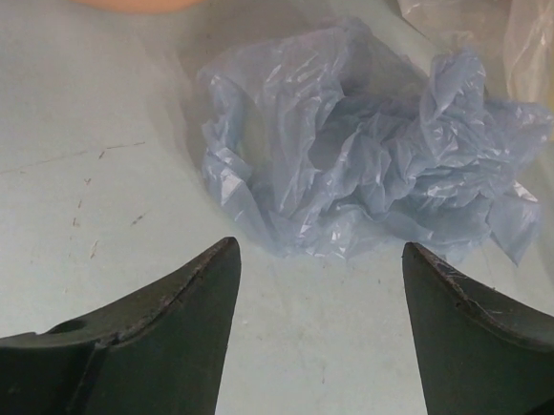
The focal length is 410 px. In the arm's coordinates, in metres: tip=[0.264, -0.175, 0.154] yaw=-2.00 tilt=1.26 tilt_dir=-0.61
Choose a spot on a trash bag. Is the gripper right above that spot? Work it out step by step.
Trash bag: at (356, 163)
Spot straight below the gripper: (213, 295)
Error right in the image ≈ 0.082 m
Error up in the image ≈ 0.092 m
Image right, in the arm's axes = (cos(yaw), sin(yaw)) = (cos(-2.00), sin(-2.00)) = (-0.416, -0.909)
Image up, in the arm's axes = (-sin(yaw), cos(yaw)) = (0.909, -0.416)
Move = error right * image right + error up * image up = 0.082 * (-0.416, -0.909) + 0.092 * (0.909, -0.416) = (0.050, -0.113) m
Target = tip + move = (0.264, -0.175) + (0.050, -0.113) = (0.314, -0.288) m
Distance to move = sqrt(0.050^2 + (-0.113)^2) = 0.124 m
Lined up (within 0.02 m)? 0.124 >= 0.02, so no
